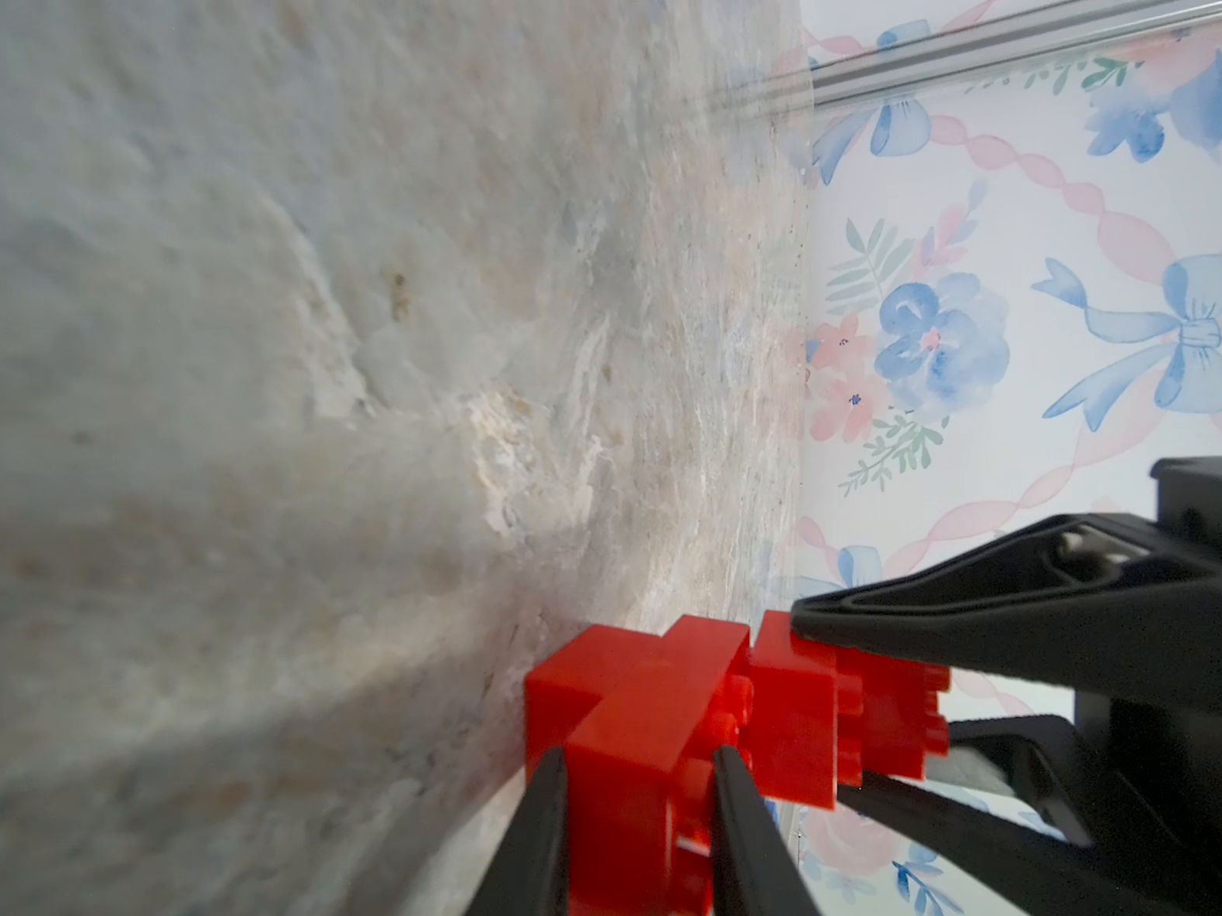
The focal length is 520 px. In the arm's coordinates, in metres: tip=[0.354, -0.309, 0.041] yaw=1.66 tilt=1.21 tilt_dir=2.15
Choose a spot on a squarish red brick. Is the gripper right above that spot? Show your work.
Squarish red brick: at (788, 708)
Going straight down, the gripper lands at: (520, 737)
Offset right in the picture ≈ 0.032 m
Offset up in the picture ≈ 0.001 m
Picture right, in the arm's axes = (cos(yaw), sin(yaw)) = (cos(1.66), sin(1.66)) = (-0.089, 0.996)
Picture up, in the arm's axes = (-sin(yaw), cos(yaw)) = (-0.996, -0.089)
Move = offset right × picture right + offset up × picture up = 0.032 × (-0.089, 0.996) + 0.001 × (-0.996, -0.089) = (-0.004, 0.032) m
Target = tip + move = (0.354, -0.309) + (-0.004, 0.032) = (0.350, -0.277) m
Distance to move = √((-0.004)² + 0.032²) = 0.032 m
Lined up (within 0.02 m)? 0.032 ≥ 0.02, so no
